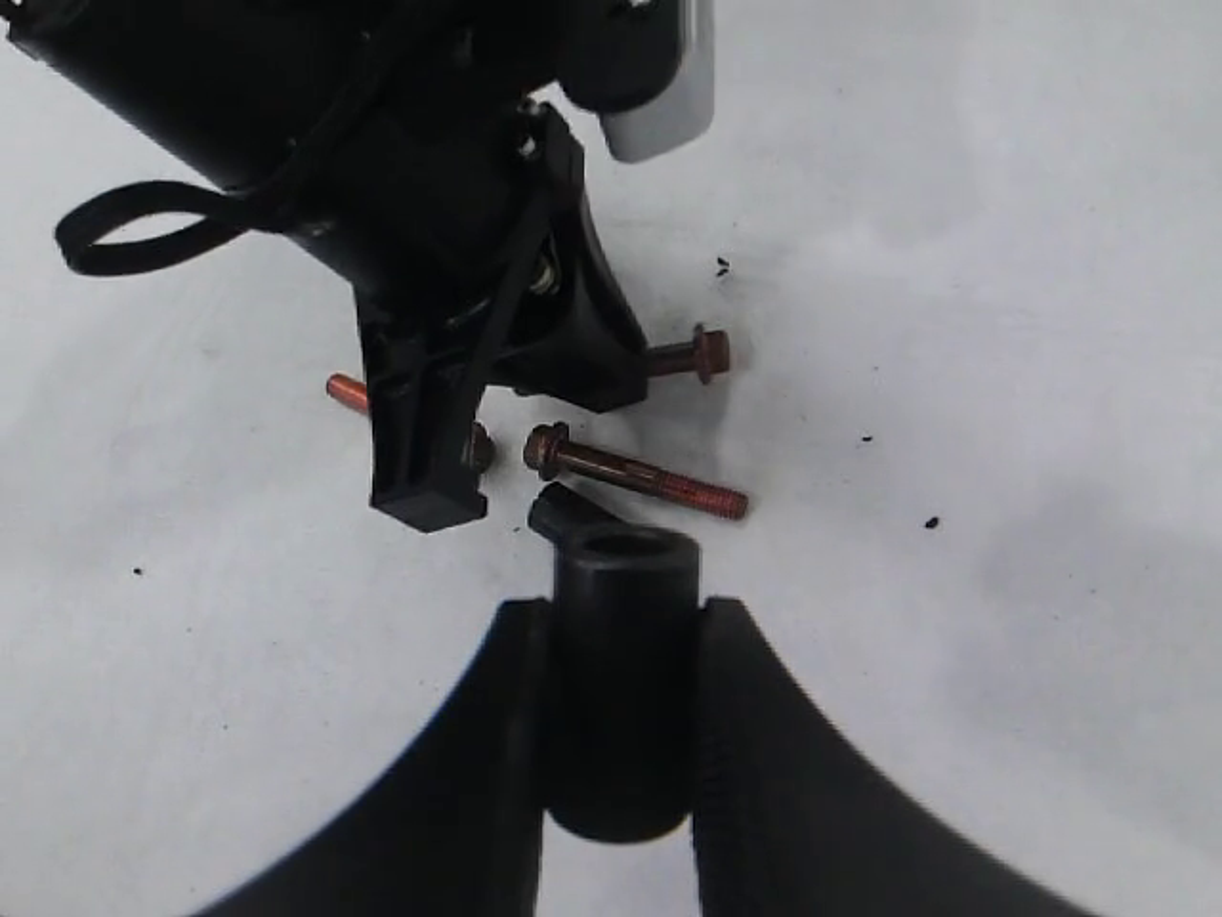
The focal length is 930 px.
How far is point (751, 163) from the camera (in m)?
0.341
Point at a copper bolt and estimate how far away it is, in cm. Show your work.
Pixel: (548, 453)
Endpoints: (527, 445), (738, 491)
Size in the image = sqrt((738 - 527)^2 + (491 - 445)^2) = 216 px
Real size: about 7.0 cm
Distance = focal length * real size / size in the image = 930 * 7.0 / 216 = 30.1 cm
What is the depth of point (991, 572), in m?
0.272
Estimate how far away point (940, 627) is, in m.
0.270
